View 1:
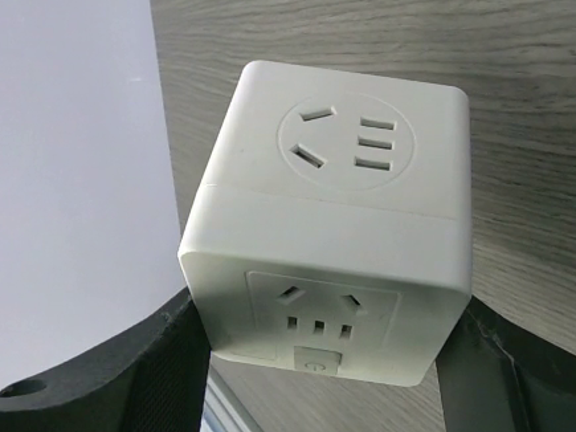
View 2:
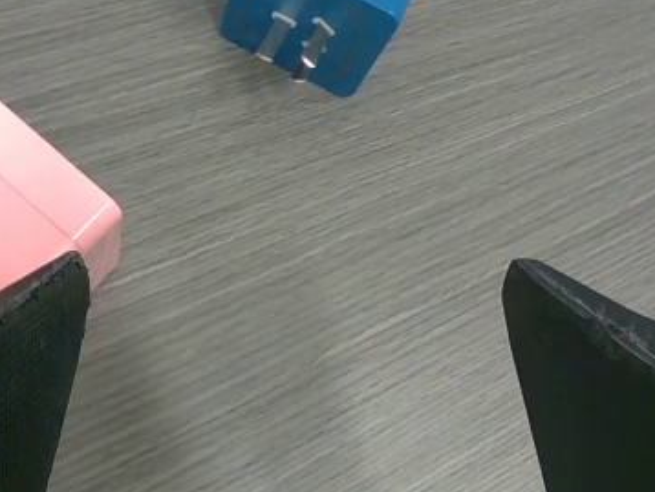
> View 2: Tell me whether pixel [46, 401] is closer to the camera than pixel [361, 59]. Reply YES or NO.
YES
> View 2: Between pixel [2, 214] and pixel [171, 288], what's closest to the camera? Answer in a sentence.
Pixel [2, 214] is closer.
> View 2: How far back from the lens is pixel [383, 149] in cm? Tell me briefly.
28.9 cm from the camera.
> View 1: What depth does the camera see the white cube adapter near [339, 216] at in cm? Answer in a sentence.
It's 10.2 cm away.
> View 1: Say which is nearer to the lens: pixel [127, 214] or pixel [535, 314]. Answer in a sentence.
Pixel [535, 314] is closer.
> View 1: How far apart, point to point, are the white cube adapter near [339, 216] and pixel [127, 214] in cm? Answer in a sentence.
I'd say 45.7 cm.
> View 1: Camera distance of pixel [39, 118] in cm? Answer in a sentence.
I'd say 47.3 cm.
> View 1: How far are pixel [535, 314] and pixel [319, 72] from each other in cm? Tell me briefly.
Somewhere around 9.7 cm.
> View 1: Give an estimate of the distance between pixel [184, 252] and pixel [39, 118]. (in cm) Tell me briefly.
Close to 42.9 cm.
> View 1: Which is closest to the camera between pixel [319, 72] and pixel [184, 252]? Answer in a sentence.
Pixel [184, 252] is closest.
